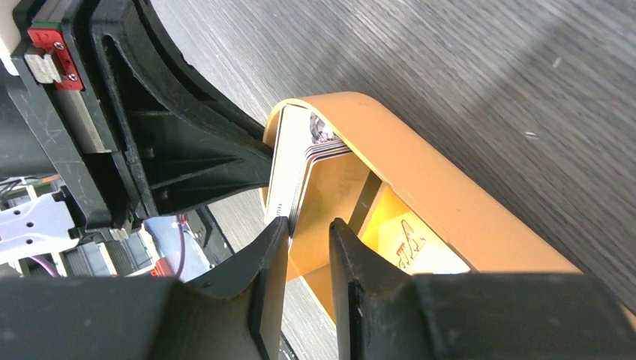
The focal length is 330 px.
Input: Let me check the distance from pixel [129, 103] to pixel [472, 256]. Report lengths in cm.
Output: Somewhere around 12.9 cm.
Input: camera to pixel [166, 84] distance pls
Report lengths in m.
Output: Depth: 0.125 m.
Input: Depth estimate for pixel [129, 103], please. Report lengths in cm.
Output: Looks like 12.2 cm.
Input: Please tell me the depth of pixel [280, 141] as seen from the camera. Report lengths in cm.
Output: It's roughly 16.0 cm from the lens.
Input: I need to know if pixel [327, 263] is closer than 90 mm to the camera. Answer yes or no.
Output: no
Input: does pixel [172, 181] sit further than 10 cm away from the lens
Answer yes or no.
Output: yes
